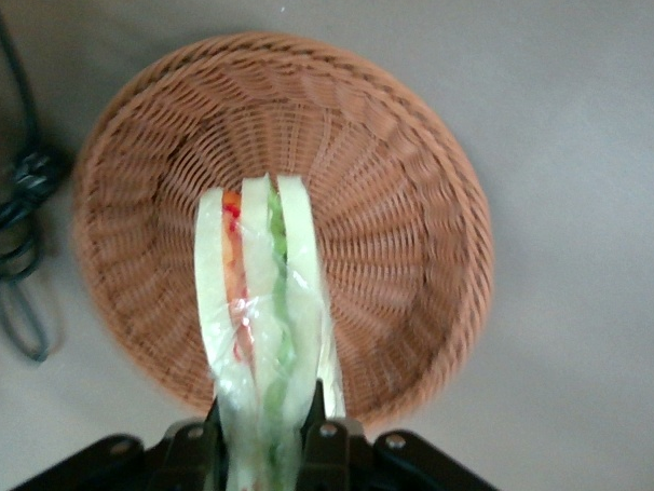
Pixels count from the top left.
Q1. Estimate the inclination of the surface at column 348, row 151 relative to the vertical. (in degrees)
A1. 81

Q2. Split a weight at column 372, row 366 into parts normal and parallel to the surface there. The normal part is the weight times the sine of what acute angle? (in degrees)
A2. 42

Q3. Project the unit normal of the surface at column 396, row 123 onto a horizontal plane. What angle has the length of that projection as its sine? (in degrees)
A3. 61

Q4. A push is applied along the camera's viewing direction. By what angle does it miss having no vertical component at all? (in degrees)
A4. 68

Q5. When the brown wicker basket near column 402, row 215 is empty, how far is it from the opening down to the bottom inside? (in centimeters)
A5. 4.0

